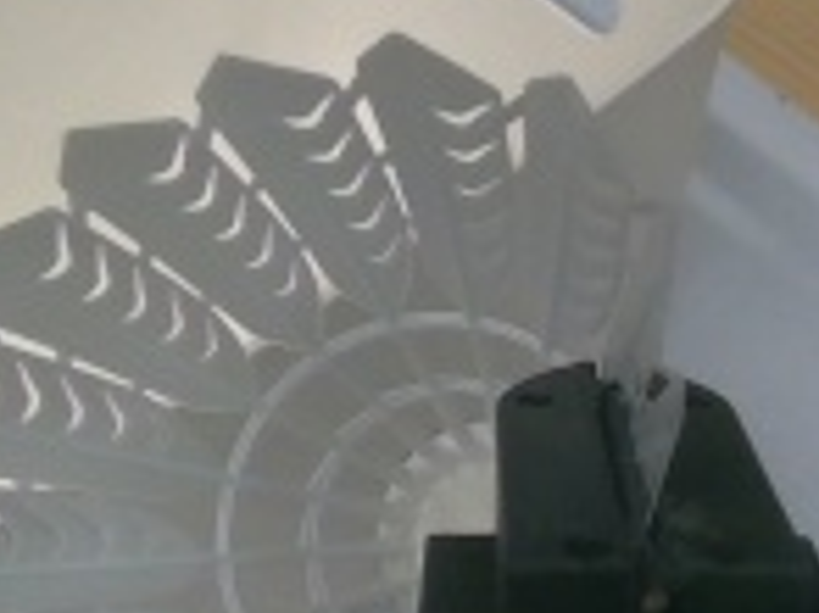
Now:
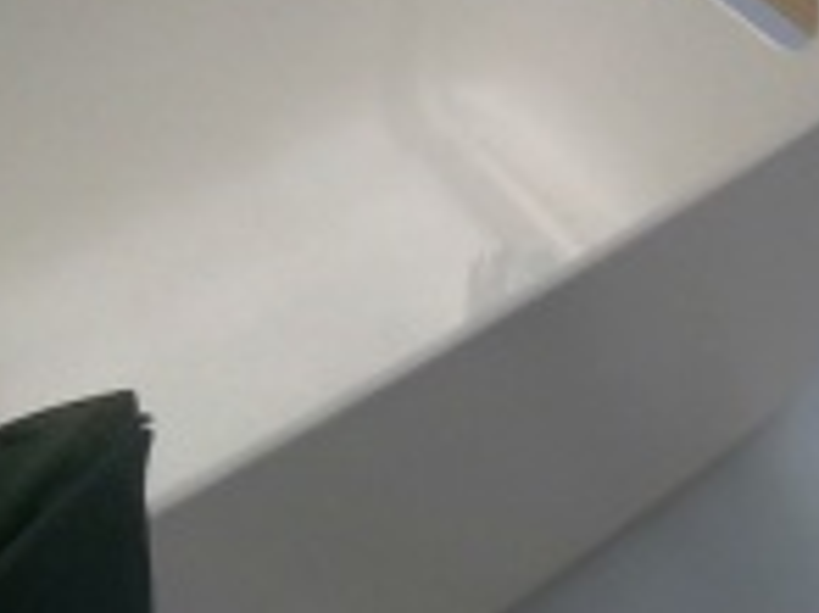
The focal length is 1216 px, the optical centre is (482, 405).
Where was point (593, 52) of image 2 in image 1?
[427, 42]
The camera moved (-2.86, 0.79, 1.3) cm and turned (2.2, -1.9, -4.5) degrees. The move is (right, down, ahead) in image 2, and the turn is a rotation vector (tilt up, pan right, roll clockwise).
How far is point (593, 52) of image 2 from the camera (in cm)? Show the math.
In image 1: (427, 42)
Lens distortion: small
Without the rotation = (427, 42) rotated by (-2.2, 1.9, 4.5) degrees = (494, 91)
Disparity in x = 494 - 593 = -99 px
Pixels from centre = 494 - 482 = 12 px
Depth = (focal length * move right - pixels from centre * move ahead) / disparity = (1216 * (-2.86) - 12 * 1.3) / (-99) = (-3477.76 - 15.6) / (-99) = -3493.36 / (-99) = 35.3 cm
